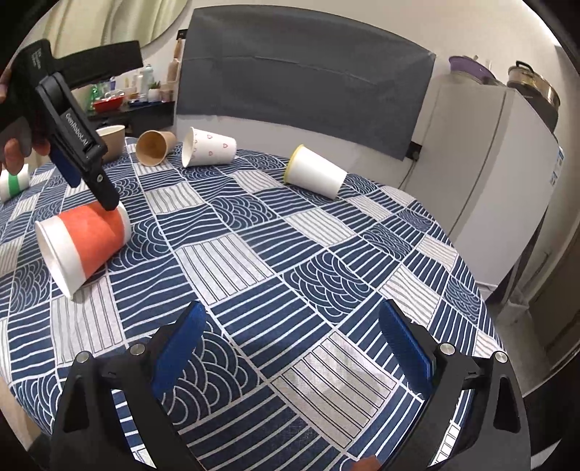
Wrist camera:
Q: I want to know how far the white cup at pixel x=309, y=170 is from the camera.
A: 13.4 in.
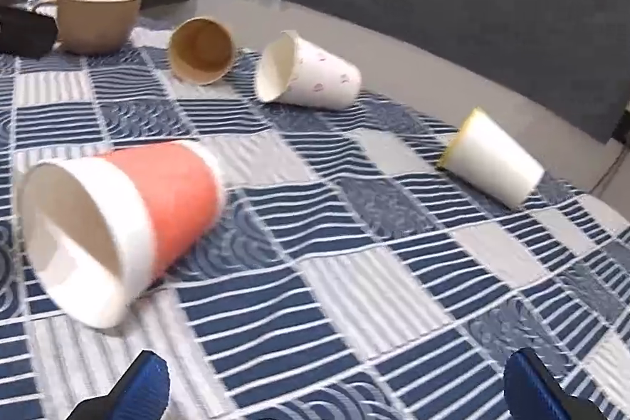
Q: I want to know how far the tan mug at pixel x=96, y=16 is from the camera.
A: 14.3 in.
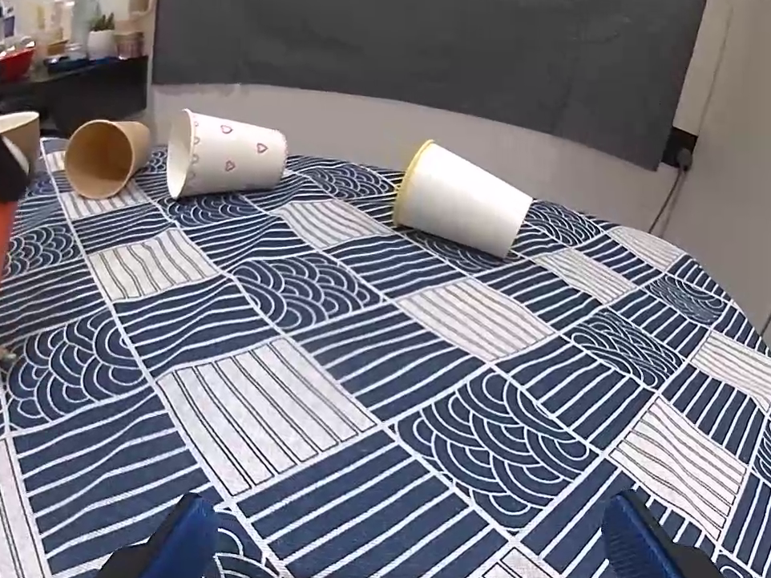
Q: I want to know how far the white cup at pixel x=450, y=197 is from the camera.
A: 13.3 in.
